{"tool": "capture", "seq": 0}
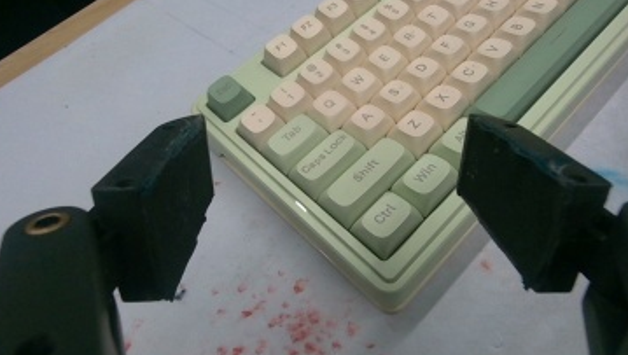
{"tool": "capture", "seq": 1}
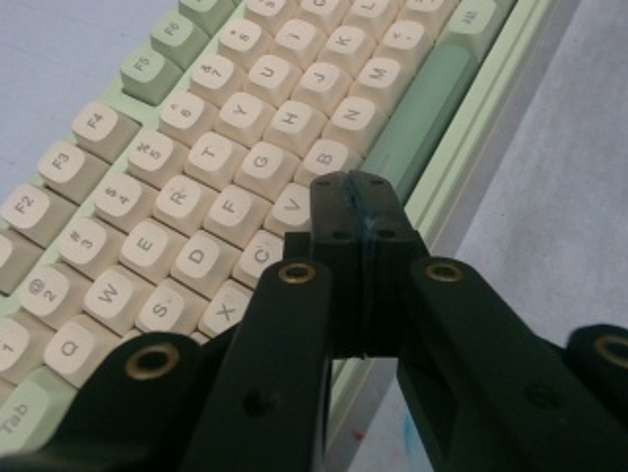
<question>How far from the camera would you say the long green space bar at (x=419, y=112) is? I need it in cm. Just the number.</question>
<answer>13.9</answer>
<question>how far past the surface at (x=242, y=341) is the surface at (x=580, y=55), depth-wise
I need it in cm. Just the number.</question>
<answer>10.4</answer>
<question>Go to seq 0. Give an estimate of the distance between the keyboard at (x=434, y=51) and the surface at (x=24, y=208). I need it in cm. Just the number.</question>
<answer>24.9</answer>
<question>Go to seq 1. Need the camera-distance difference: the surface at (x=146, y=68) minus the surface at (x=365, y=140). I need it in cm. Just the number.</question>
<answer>2.2</answer>
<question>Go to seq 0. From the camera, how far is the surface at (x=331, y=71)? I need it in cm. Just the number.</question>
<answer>18.3</answer>
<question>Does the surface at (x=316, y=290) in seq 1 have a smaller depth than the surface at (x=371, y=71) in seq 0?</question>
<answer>Yes.</answer>
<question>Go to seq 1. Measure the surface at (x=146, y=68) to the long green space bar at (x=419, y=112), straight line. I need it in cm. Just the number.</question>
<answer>10.4</answer>
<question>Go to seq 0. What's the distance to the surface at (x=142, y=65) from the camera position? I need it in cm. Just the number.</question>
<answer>28.4</answer>
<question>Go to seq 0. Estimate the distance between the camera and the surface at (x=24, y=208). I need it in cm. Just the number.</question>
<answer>22.6</answer>
